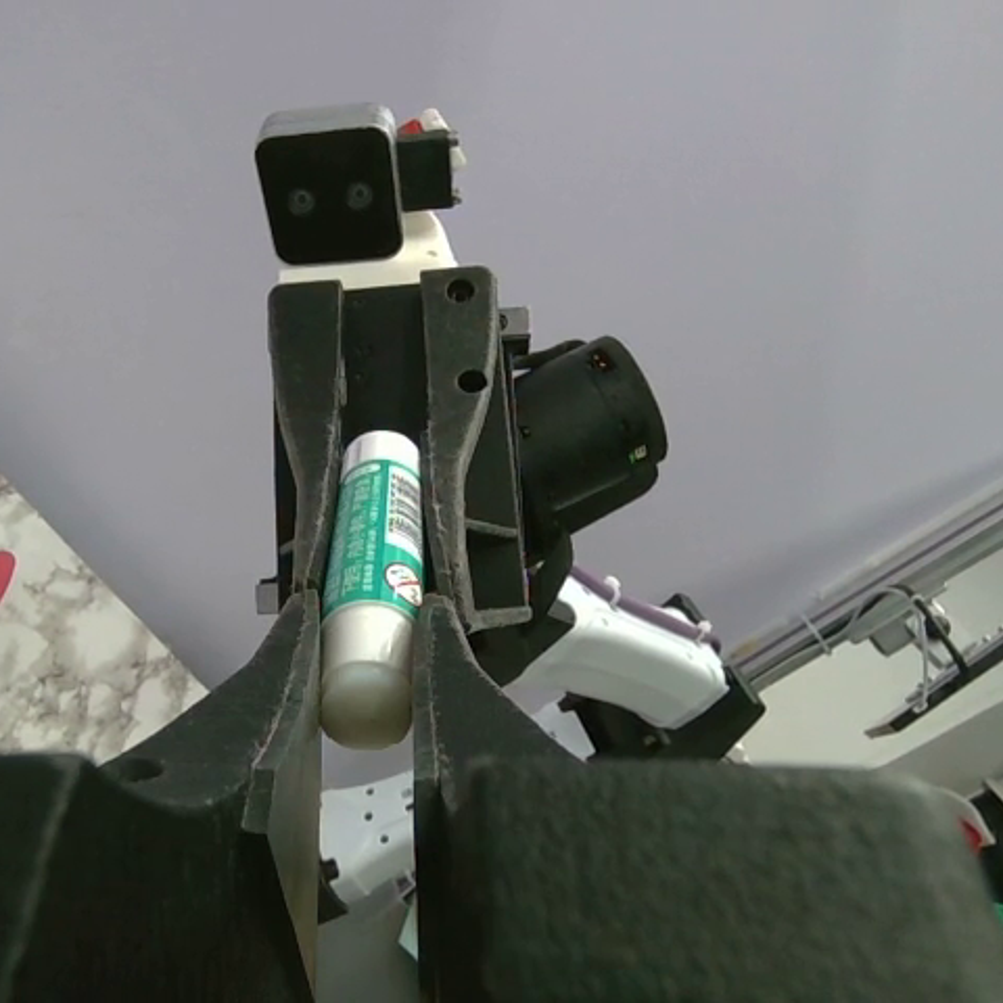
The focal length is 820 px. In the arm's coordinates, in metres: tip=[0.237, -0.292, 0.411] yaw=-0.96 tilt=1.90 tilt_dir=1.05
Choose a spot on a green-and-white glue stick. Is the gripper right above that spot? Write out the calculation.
Green-and-white glue stick: pixel (370, 586)
Where the gripper would land: (375, 615)
Offset right in the image: about -0.005 m
Offset up in the image: about 0.000 m
Image right, in the arm's axes = (cos(yaw), sin(yaw)) = (cos(-0.96), sin(-0.96)) = (0.574, -0.819)
Image up, in the arm's axes = (-sin(yaw), cos(yaw)) = (0.819, 0.574)
Move = offset right * image right + offset up * image up = -0.005 * (0.574, -0.819) + 0.000 * (0.819, 0.574) = (-0.003, 0.004) m
Goal = tip + move = (0.237, -0.292) + (-0.003, 0.004) = (0.234, -0.288) m
Length of the move = sqrt((-0.003)^2 + 0.004^2) = 0.005 m
Lined up (within 0.02 m)? 0.005 < 0.02, so yes
